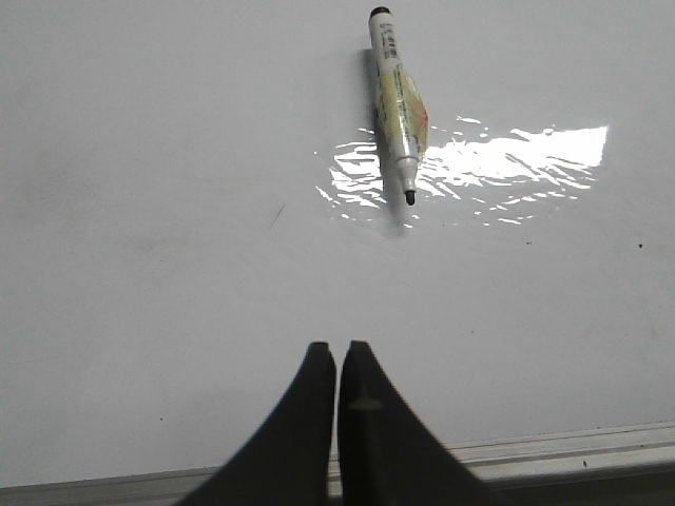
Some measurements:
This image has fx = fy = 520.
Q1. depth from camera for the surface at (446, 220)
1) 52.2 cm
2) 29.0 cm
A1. 2

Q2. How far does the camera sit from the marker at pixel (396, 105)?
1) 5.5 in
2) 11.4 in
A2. 2

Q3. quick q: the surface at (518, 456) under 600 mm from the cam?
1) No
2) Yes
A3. 2

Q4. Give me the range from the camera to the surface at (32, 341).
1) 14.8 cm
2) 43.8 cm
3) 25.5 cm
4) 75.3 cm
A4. 3

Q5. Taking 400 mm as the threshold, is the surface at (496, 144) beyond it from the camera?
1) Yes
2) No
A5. 2

